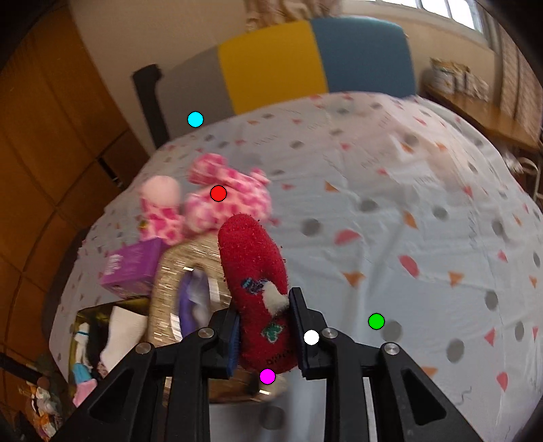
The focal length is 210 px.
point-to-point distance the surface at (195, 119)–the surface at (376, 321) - 98.2 centimetres
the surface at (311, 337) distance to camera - 7.6 centimetres
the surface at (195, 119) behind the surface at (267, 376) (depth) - 67.1 centimetres
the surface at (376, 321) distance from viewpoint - 21.4 centimetres
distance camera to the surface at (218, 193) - 28.7 centimetres
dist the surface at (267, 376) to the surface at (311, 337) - 8.8 centimetres
